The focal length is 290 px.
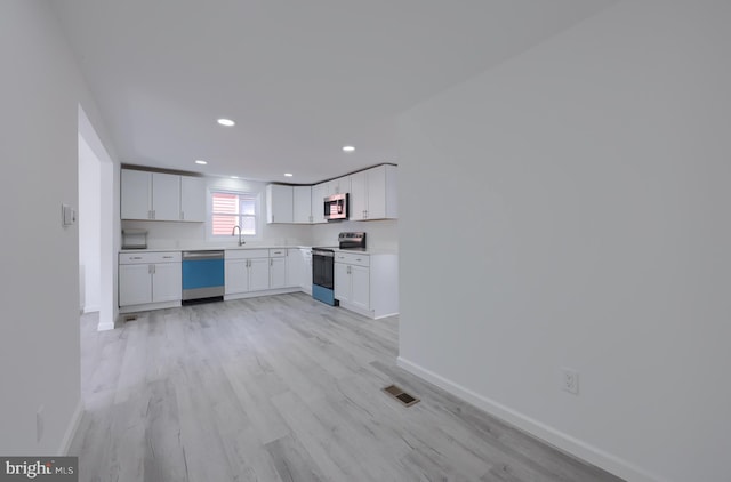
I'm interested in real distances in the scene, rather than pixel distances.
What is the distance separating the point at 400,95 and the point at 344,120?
0.69m

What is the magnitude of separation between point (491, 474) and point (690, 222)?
148 cm

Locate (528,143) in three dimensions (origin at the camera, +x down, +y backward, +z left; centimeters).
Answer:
(-60, -178, -100)

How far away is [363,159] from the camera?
4.24 m

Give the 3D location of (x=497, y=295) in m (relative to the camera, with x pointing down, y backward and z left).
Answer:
(0.36, -1.94, -0.88)

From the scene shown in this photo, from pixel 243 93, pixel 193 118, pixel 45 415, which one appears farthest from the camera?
pixel 193 118

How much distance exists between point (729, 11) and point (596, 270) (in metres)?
1.15

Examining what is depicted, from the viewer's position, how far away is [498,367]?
76.2 inches

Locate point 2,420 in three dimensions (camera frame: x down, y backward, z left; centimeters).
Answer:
(58, -94, 117)

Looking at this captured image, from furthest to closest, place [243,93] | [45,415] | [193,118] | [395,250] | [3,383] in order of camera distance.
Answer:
1. [395,250]
2. [193,118]
3. [243,93]
4. [45,415]
5. [3,383]

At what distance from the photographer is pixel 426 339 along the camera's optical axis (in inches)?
95.7

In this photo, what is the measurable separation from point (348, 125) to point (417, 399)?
2.52 metres

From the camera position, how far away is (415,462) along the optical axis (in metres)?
1.54

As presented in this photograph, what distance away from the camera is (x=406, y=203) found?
8.60 feet

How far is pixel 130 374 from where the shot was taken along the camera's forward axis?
2.50m

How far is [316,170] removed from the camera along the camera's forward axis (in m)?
4.98

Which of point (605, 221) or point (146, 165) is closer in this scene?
point (605, 221)

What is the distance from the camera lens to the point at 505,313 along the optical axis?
190 cm

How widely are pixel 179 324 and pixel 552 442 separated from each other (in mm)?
4155

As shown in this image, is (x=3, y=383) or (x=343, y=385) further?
(x=343, y=385)

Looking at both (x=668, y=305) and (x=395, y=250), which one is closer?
(x=668, y=305)

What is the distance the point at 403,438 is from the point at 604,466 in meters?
1.02

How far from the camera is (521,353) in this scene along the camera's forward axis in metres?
1.82
